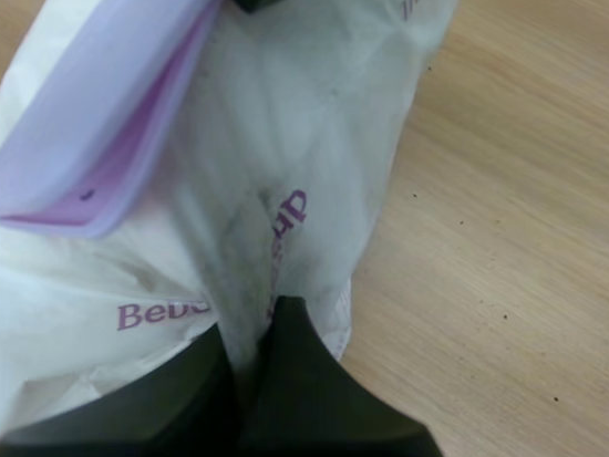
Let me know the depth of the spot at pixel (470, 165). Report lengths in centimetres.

18.9 centimetres, roughly.

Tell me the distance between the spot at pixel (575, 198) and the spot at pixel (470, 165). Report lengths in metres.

Around 0.050 metres, point to point.

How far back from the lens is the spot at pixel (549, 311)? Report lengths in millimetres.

It's 163 millimetres away.

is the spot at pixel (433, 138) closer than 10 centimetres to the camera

No.

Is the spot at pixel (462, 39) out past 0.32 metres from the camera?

No.

